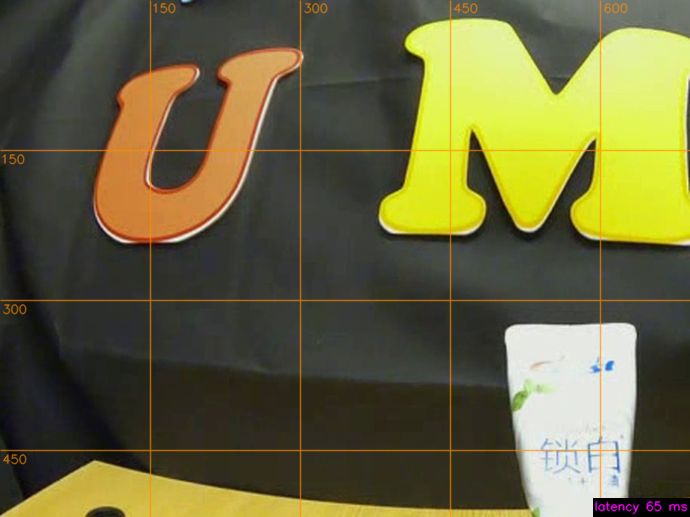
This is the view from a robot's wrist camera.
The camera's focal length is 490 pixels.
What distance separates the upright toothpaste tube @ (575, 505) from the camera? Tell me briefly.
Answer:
That's 9.7cm.
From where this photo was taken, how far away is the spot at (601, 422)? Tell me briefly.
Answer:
It's about 10.1cm away.
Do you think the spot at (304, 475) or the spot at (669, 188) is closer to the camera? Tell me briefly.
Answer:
The spot at (669, 188) is closer to the camera.
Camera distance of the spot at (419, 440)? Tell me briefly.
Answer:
The camera is 49.0cm from the spot at (419, 440).
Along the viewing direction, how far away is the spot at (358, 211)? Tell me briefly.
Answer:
Estimated at 52.9cm.
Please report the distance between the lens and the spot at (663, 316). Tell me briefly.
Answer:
I'd estimate 41.2cm.
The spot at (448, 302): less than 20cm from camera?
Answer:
No.
